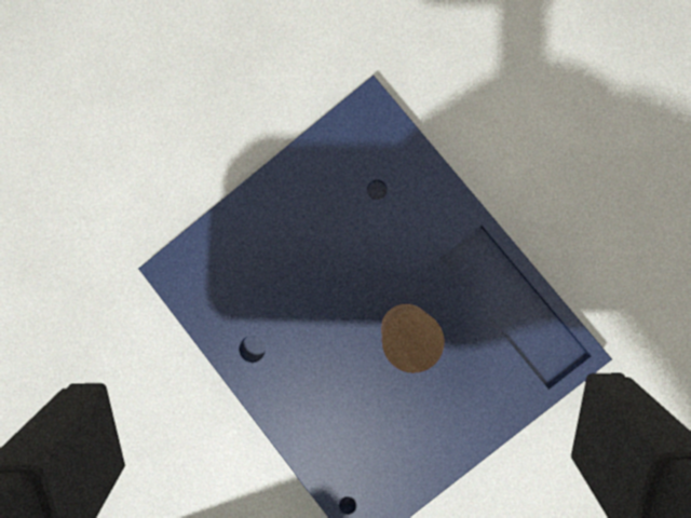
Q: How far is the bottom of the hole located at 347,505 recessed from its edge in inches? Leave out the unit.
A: 0.3
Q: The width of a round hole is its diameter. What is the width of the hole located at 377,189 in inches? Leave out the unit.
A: 0.3
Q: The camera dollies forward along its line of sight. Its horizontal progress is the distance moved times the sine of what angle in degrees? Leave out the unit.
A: 4
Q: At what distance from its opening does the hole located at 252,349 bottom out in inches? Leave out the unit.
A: 0.2
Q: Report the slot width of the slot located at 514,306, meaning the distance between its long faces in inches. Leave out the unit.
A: 0.8
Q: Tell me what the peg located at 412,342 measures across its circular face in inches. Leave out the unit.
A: 0.8
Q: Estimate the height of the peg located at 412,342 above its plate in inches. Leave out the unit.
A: 1.3
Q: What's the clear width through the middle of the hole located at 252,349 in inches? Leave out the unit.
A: 0.4
